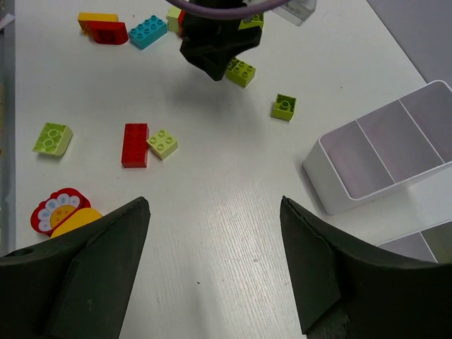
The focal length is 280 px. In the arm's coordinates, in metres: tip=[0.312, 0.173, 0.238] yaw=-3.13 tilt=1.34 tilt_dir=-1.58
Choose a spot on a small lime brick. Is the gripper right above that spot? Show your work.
Small lime brick: pixel (162, 143)
Spot straight below the gripper: (204, 264)
Offset right in the picture ≈ -0.066 m
Offset up in the picture ≈ 0.162 m
Picture right, in the arm's axes = (cos(yaw), sin(yaw)) = (cos(-3.13), sin(-3.13)) = (-1.000, -0.012)
Picture up, in the arm's axes = (-sin(yaw), cos(yaw)) = (0.012, -1.000)
Move = offset right * picture right + offset up * picture up = -0.066 * (-1.000, -0.012) + 0.162 * (0.012, -1.000) = (0.068, -0.161) m
Target = tip + move = (0.312, 0.173) + (0.068, -0.161) = (0.380, 0.012) m
Length of the move = sqrt(0.068^2 + (-0.161)^2) = 0.175 m
Lined up (within 0.02 m)? 0.175 >= 0.02, so no
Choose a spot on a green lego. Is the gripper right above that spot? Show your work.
Green lego: pixel (54, 139)
Spot straight below the gripper: (204, 264)
Offset right in the picture ≈ -0.219 m
Offset up in the picture ≈ 0.161 m
Picture right, in the arm's axes = (cos(yaw), sin(yaw)) = (cos(-3.13), sin(-3.13)) = (-1.000, -0.012)
Picture up, in the arm's axes = (-sin(yaw), cos(yaw)) = (0.012, -1.000)
Move = offset right * picture right + offset up * picture up = -0.219 * (-1.000, -0.012) + 0.161 * (0.012, -1.000) = (0.221, -0.158) m
Target = tip + move = (0.312, 0.173) + (0.221, -0.158) = (0.533, 0.015) m
Length of the move = sqrt(0.221^2 + (-0.158)^2) = 0.272 m
Lined up (within 0.02 m)? 0.272 >= 0.02, so no
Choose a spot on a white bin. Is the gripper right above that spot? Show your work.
White bin: pixel (355, 169)
Spot straight below the gripper: (204, 264)
Offset right in the picture ≈ 0.199 m
Offset up in the picture ≈ 0.122 m
Picture right, in the arm's axes = (cos(yaw), sin(yaw)) = (cos(-3.13), sin(-3.13)) = (-1.000, -0.012)
Picture up, in the arm's axes = (-sin(yaw), cos(yaw)) = (0.012, -1.000)
Move = offset right * picture right + offset up * picture up = 0.199 * (-1.000, -0.012) + 0.122 * (0.012, -1.000) = (-0.198, -0.124) m
Target = tip + move = (0.312, 0.173) + (-0.198, -0.124) = (0.114, 0.049) m
Length of the move = sqrt((-0.198)^2 + (-0.124)^2) = 0.234 m
Lined up (within 0.02 m)? 0.234 >= 0.02, so no
